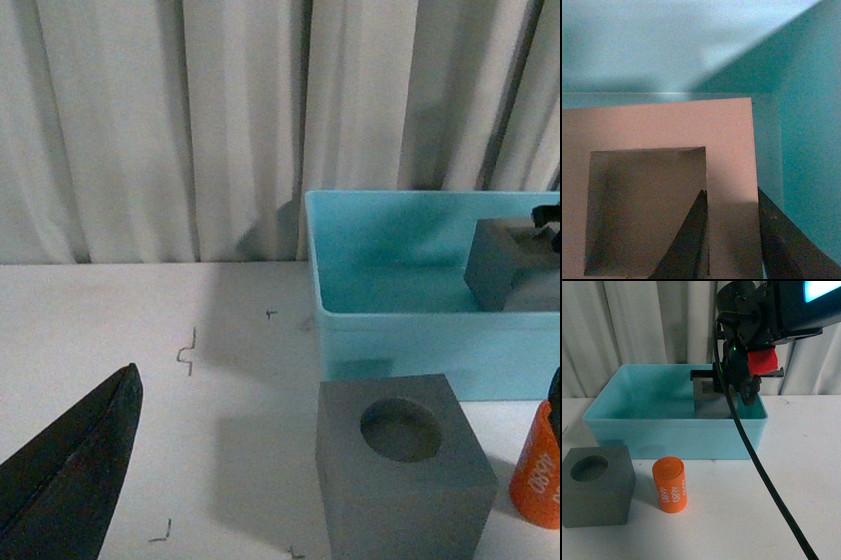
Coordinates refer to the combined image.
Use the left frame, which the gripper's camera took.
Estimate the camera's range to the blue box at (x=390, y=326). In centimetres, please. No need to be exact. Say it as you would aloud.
thirty-eight centimetres
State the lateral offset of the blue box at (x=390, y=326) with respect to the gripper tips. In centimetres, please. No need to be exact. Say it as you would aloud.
seven centimetres right
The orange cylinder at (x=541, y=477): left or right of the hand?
right
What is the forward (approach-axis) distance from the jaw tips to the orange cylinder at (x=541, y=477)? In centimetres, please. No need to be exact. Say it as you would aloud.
thirteen centimetres
